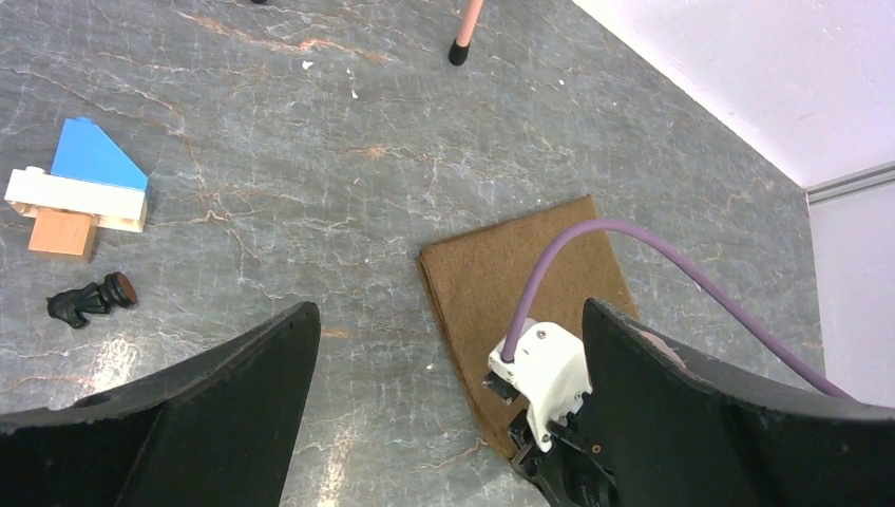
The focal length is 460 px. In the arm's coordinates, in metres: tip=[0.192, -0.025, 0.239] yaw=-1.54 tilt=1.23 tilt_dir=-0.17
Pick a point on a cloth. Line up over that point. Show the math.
Cloth: pixel (476, 264)
Spot straight below the gripper: (298, 359)
Error right in the image ≈ 0.159 m
Error up in the image ≈ 0.095 m
Image right, in the arm's axes = (cos(yaw), sin(yaw)) = (cos(-1.54), sin(-1.54)) = (0.031, -1.000)
Image up, in the arm's axes = (-sin(yaw), cos(yaw)) = (1.000, 0.031)
Move = error right × image right + error up × image up = 0.159 × (0.031, -1.000) + 0.095 × (1.000, 0.031) = (0.100, -0.156) m
Target = tip + move = (0.192, -0.025) + (0.100, -0.156) = (0.292, -0.181) m
Distance to move = √(0.100² + (-0.156)²) = 0.185 m
Already lined up (within 0.02 m)? 0.185 ≥ 0.02, so no
